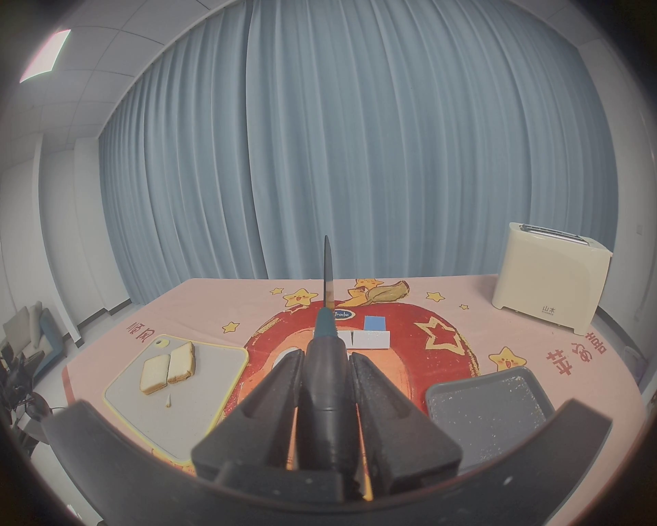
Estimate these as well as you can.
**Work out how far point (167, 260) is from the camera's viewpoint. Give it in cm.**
133.9 centimetres

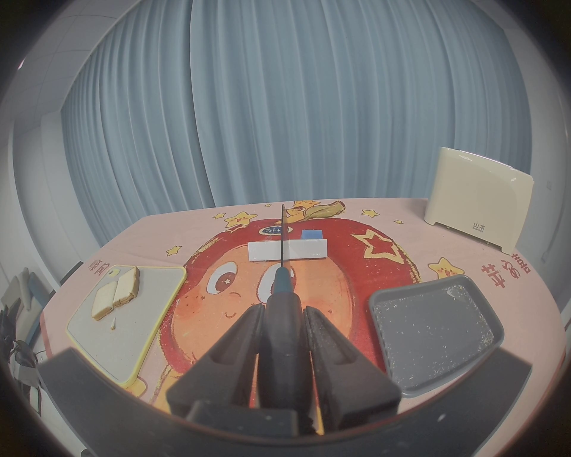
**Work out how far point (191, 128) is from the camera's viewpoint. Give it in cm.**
76.5 centimetres

